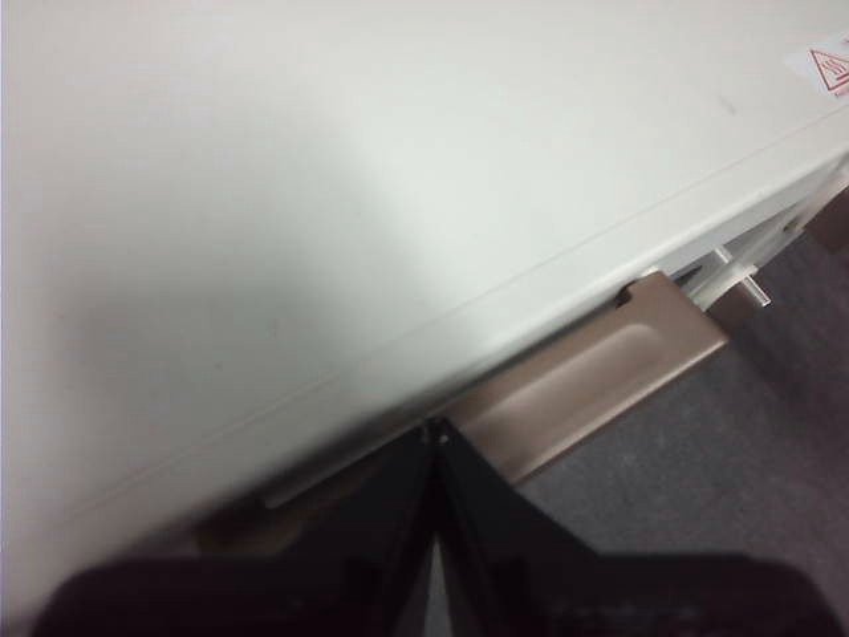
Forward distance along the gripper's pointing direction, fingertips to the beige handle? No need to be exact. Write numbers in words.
twenty-six millimetres

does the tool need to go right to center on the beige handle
yes

